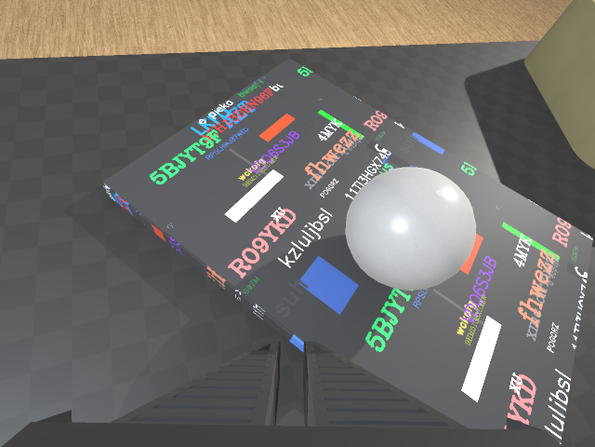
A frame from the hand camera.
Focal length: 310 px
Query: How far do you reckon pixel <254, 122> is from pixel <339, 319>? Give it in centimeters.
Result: 13.5 cm
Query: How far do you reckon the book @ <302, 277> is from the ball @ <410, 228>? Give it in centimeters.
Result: 6.0 cm
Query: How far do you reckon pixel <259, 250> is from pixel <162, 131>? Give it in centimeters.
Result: 11.1 cm
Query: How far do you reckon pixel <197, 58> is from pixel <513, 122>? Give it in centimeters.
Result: 27.5 cm
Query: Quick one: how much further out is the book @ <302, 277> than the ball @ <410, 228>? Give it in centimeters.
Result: 3.7 cm
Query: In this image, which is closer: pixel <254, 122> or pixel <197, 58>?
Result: pixel <254, 122>
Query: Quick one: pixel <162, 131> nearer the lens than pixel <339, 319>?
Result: nope
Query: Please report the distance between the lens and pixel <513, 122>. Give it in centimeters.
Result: 27.5 cm
